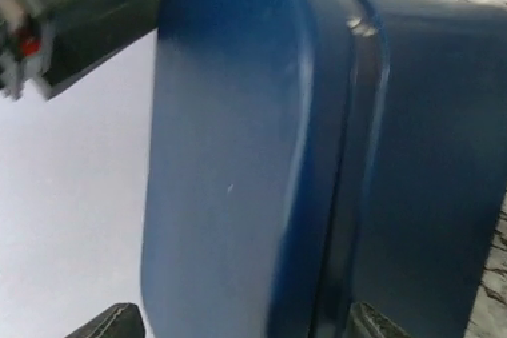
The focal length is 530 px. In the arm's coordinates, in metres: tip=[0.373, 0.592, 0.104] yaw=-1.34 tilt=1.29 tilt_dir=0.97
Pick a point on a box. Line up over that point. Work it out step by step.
Box: at (274, 217)
Where the gripper would land: (249, 314)
Offset right in the picture ~ 0.015 m
Offset up in the picture ~ 0.028 m
Picture right, in the arm's axes = (cos(yaw), sin(yaw)) = (cos(-1.34), sin(-1.34)) = (0.229, -0.973)
Picture up, in the arm's axes = (-sin(yaw), cos(yaw)) = (0.973, 0.229)
Move = offset right * picture right + offset up * picture up = 0.015 * (0.229, -0.973) + 0.028 * (0.973, 0.229) = (0.031, -0.008) m
Target = tip + move = (0.373, 0.592) + (0.031, -0.008) = (0.404, 0.584) m
Distance to move = sqrt(0.031**2 + (-0.008)**2) = 0.032 m
Lined up already (within 0.02 m)? 0.032 >= 0.02, so no
